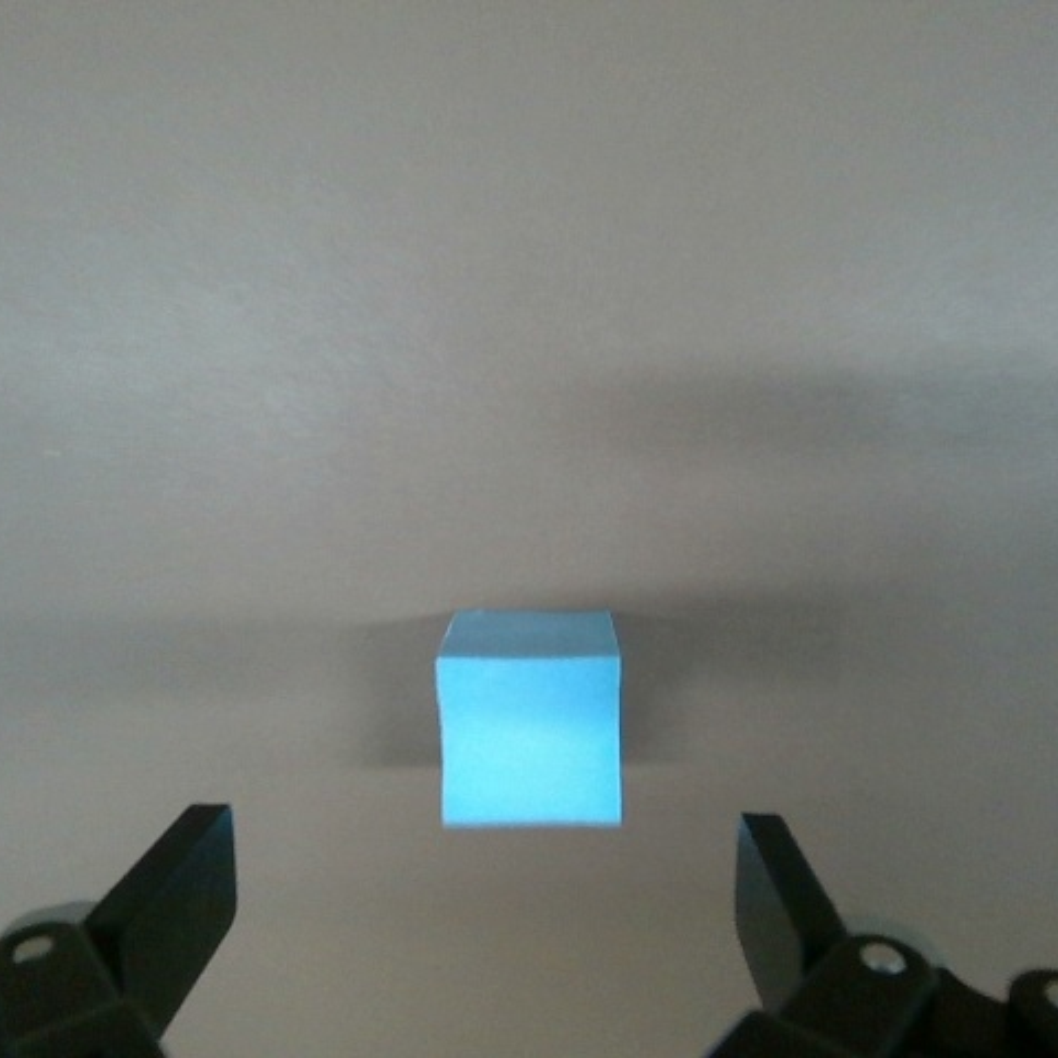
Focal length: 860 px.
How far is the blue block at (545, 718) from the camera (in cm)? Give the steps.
True size: about 5.9 cm
Endpoints: (440, 720), (620, 717)
Size in pixels = sqrt((620 - 440)^2 + (720 - 717)^2) = 180 px
Depth = focal length * true size / size in pixels = 860 * 5.9 / 180 = 28.2 cm
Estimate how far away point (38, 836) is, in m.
0.350
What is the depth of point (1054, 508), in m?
0.329
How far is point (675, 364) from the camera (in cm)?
32.0
